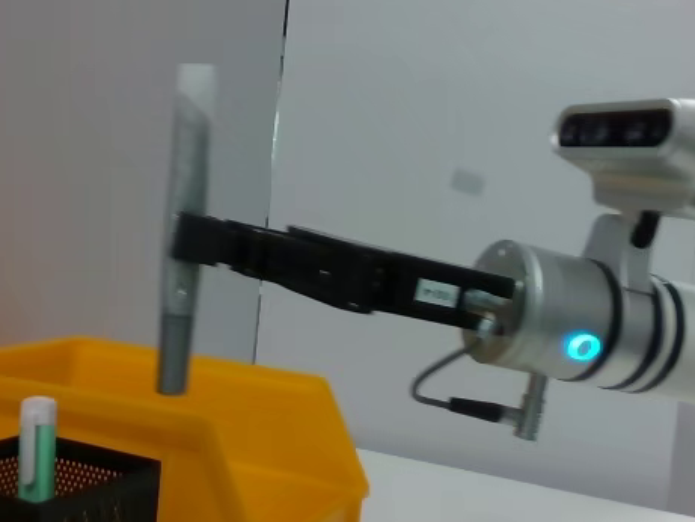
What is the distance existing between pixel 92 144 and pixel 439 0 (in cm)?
37.7

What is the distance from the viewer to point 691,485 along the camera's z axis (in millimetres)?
2233

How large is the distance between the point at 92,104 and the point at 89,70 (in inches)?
0.94

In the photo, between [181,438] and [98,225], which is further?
[98,225]

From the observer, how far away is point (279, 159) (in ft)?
3.003

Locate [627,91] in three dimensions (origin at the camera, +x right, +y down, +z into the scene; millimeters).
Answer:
(247, -150, 819)

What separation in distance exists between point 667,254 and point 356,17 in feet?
1.191

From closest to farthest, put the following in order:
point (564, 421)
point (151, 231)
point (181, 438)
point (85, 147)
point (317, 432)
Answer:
point (181, 438)
point (317, 432)
point (85, 147)
point (151, 231)
point (564, 421)

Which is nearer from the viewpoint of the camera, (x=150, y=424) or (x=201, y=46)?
(x=150, y=424)

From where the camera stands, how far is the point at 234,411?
561mm

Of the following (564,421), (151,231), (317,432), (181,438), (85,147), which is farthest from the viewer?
(564,421)

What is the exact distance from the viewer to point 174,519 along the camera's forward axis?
17.10 inches

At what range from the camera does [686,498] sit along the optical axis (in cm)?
223.6

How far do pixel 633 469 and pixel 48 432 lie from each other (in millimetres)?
589

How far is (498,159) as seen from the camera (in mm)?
853

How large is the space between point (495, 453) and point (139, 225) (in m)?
0.393

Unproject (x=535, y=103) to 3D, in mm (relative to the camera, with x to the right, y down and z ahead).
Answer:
(172, -144, 842)

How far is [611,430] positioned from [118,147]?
0.495 metres

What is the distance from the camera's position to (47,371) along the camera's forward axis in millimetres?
578

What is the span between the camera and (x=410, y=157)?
0.877 metres

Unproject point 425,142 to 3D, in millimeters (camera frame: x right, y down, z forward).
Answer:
(74, -113, 872)

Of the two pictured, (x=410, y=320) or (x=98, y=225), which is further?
(x=410, y=320)

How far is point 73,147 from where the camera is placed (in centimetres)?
63.4
